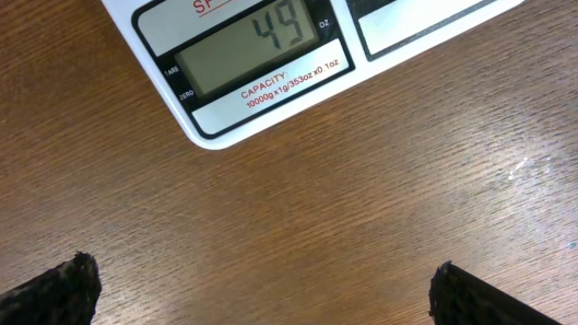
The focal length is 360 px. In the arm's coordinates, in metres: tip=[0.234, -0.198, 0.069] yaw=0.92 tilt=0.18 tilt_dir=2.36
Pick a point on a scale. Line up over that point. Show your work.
Scale: at (257, 33)
Going straight down, the gripper lands at: (267, 179)
Error right in the image: about -0.004 m
Error up in the image: about 0.066 m
Image right, in the arm's axes = (cos(yaw), sin(yaw)) = (cos(0.92), sin(0.92)) = (0.606, 0.796)
Image up, in the arm's axes = (-sin(yaw), cos(yaw)) = (-0.796, 0.606)
Move = error right * image right + error up * image up = -0.004 * (0.606, 0.796) + 0.066 * (-0.796, 0.606) = (-0.055, 0.037) m
Target = tip + move = (0.234, -0.198) + (-0.055, 0.037) = (0.179, -0.161) m
Length of the move = sqrt((-0.055)^2 + 0.037^2) = 0.066 m
Lined up already (within 0.02 m)? 0.066 >= 0.02, so no
